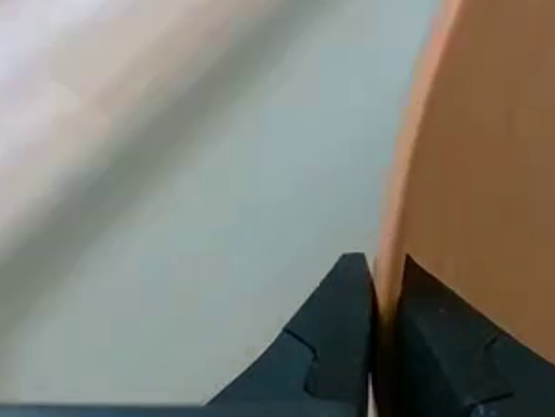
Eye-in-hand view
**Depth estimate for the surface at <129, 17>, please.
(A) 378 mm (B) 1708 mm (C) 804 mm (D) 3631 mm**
A

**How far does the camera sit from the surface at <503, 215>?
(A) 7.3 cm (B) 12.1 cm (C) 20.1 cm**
B

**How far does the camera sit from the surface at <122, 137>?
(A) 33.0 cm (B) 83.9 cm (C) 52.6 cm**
A

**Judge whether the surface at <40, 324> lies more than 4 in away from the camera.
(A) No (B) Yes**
B

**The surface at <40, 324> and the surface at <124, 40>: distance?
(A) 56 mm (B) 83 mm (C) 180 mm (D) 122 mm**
C

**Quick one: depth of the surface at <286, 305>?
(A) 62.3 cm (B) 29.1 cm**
B

